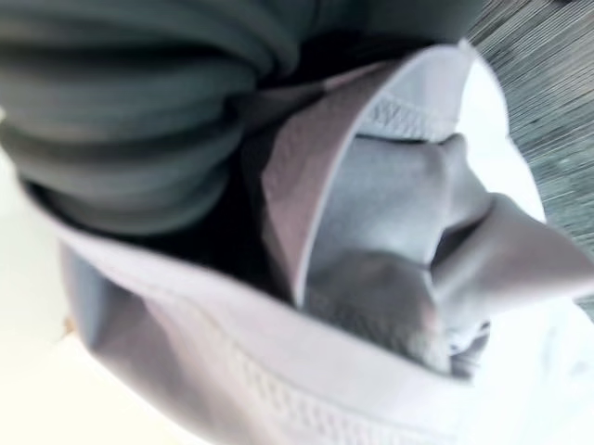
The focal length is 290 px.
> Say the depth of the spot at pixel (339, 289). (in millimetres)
65 millimetres
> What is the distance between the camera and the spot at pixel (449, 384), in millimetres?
63 millimetres
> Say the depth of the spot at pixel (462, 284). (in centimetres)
10.7 centimetres
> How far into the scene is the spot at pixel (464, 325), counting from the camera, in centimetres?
11.2 centimetres
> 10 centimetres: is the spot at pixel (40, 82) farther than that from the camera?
no
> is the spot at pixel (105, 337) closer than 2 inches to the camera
no
